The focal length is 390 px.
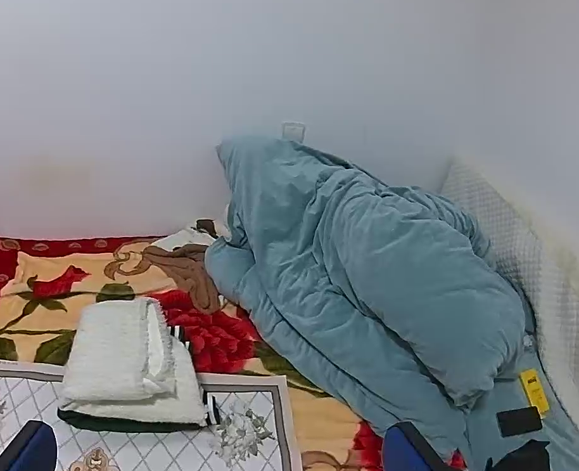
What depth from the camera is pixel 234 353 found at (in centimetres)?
110.8

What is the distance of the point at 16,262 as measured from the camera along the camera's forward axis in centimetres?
126.4

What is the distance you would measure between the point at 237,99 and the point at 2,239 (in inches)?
41.89

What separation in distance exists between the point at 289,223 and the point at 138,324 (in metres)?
0.533

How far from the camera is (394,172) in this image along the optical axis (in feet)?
5.419

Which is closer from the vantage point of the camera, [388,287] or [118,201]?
[388,287]

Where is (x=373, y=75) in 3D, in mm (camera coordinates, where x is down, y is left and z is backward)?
(-614, -334, -1389)

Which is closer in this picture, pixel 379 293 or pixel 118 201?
pixel 379 293

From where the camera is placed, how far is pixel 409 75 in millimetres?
1422

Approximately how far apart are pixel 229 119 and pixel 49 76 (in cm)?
63.4

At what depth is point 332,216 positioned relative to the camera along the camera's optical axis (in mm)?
1135

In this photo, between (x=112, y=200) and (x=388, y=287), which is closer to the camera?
(x=388, y=287)

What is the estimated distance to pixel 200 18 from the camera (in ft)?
3.674

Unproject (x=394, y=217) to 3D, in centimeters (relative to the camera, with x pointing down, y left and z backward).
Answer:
(-5.4, -27.3, -99.3)

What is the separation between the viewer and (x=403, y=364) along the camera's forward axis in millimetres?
933

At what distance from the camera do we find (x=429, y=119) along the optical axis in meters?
1.553

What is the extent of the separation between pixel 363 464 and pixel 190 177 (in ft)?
3.612

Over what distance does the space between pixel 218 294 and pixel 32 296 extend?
66.1 cm

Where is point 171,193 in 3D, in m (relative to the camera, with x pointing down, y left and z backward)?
(-0.163, 0.429, -1.406)

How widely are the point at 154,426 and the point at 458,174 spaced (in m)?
1.540

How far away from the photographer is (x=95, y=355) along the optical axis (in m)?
0.805
